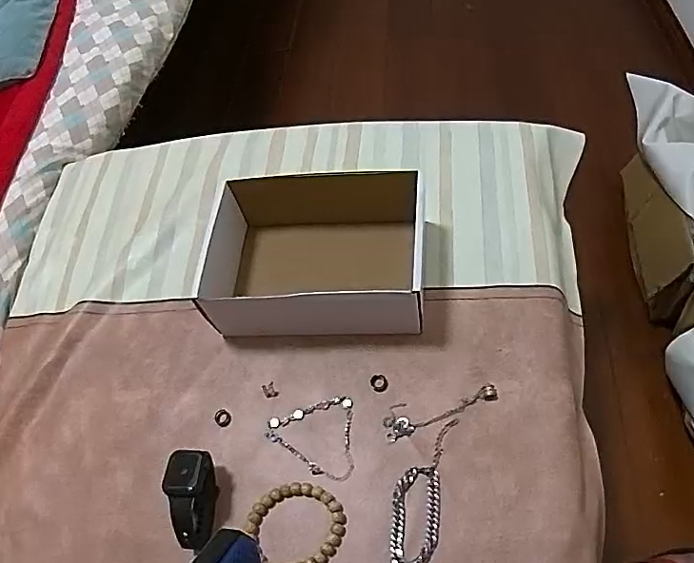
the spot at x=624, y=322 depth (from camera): 924 mm
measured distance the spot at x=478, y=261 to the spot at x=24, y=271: 508 mm
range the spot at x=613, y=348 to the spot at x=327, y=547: 687 mm
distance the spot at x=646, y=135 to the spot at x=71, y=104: 886 mm
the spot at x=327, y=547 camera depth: 406 mm
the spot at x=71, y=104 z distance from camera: 726 mm
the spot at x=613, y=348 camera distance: 904 mm
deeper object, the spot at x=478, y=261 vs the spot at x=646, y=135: the spot at x=646, y=135
